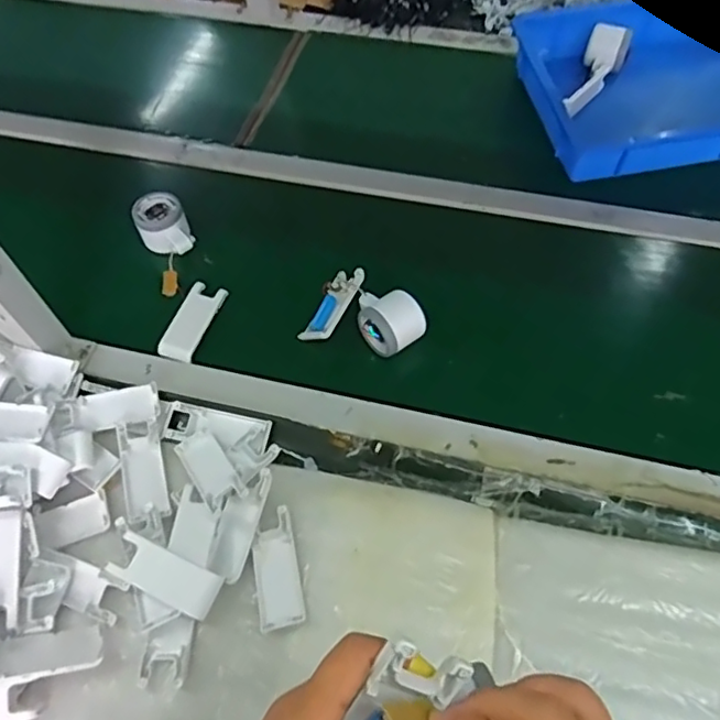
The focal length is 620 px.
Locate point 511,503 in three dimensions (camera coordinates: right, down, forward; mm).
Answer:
(143, 136, 589)

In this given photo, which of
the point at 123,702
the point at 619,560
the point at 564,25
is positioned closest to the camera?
the point at 123,702

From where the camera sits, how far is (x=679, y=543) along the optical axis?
56.7 cm

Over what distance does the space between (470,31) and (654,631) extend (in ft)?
2.948

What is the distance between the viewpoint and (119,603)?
0.545 meters

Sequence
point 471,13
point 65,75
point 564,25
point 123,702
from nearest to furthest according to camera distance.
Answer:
point 123,702
point 564,25
point 471,13
point 65,75

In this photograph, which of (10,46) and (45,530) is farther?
(10,46)

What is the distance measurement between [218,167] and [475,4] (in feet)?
1.741

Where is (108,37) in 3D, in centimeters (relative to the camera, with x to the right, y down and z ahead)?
(-45.2, -57.9, 112.1)

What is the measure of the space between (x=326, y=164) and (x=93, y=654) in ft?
2.117

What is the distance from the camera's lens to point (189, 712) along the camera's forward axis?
19.95 inches

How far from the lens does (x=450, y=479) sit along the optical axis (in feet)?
1.989

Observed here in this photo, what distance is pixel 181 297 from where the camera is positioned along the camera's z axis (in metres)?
0.726

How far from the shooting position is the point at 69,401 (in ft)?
2.083

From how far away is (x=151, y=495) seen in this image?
594 mm

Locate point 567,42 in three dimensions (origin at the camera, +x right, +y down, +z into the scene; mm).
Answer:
(300, -459, 902)

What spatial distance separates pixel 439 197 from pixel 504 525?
0.434m

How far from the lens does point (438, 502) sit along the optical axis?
23.31 inches

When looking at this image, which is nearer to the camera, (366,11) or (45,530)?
(45,530)

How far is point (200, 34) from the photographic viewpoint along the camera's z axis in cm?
107.2

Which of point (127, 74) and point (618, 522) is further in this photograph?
point (127, 74)

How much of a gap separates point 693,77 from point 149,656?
1097mm

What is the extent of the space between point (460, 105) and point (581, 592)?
2.291 feet
